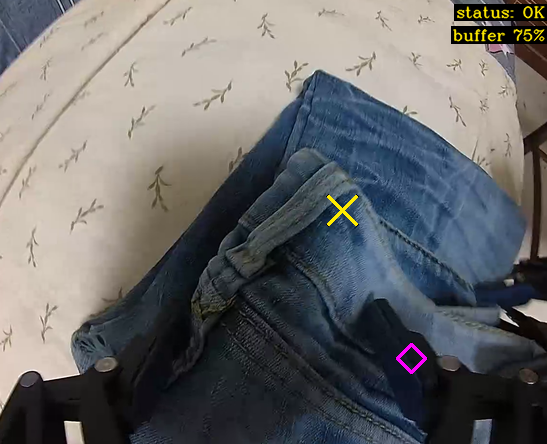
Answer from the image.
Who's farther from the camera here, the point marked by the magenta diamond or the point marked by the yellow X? point marked by the yellow X
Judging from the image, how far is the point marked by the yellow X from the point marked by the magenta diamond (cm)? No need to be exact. 6
